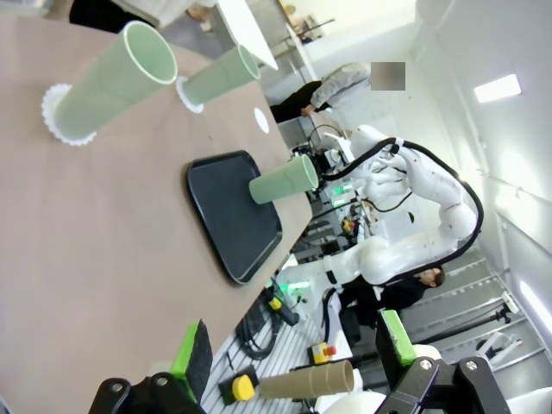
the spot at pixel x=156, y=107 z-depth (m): 0.54
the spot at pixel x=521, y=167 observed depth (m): 2.64
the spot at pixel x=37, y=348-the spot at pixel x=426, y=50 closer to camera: spot at pixel x=37, y=348
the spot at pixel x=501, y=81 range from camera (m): 2.31
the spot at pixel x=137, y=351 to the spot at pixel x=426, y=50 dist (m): 5.20
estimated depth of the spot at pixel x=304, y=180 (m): 0.73
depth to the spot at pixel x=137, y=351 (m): 0.34
